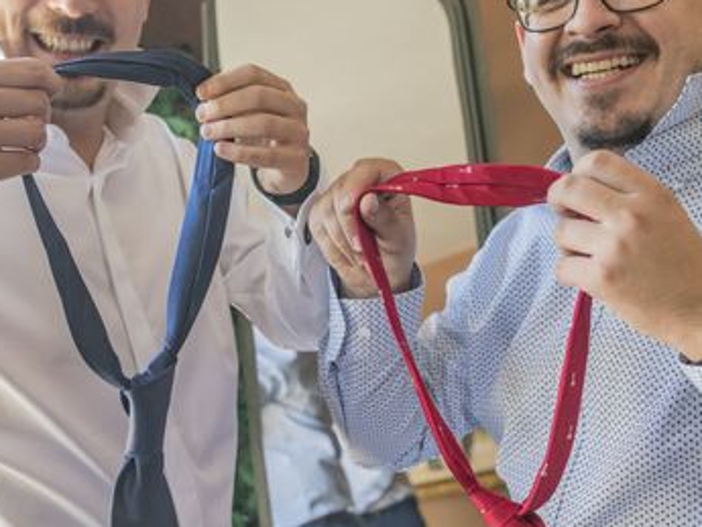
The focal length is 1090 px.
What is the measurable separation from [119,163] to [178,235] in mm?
121

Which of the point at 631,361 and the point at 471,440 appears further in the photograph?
the point at 471,440

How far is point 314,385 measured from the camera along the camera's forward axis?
2719 millimetres

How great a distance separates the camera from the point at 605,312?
1.26 m

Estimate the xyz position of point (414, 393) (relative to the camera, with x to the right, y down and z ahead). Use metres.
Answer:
(0.08, 0.16, 1.35)

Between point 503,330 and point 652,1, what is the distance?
433 mm

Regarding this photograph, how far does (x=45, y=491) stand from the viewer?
1.23 m

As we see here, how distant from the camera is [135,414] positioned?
3.72 feet

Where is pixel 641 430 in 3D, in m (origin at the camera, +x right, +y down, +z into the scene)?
(0.31, 0.18, 1.18)

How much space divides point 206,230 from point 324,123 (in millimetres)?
1788

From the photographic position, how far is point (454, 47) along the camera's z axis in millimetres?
3073

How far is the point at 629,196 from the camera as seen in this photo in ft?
3.12

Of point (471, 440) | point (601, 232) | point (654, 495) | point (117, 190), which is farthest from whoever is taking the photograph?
point (471, 440)

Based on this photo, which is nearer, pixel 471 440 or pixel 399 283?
pixel 399 283

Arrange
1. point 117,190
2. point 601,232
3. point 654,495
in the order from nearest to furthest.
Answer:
point 601,232 → point 654,495 → point 117,190

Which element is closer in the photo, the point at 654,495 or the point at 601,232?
the point at 601,232

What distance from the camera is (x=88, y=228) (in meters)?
1.34

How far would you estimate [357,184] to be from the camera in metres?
1.18

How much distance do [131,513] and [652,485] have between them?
21.9 inches

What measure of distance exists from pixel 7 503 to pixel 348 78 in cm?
194

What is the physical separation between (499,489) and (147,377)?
217 centimetres

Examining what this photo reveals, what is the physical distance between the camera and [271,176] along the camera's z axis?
1.28 metres

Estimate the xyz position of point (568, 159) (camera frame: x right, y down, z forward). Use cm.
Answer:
(27, -13, 138)
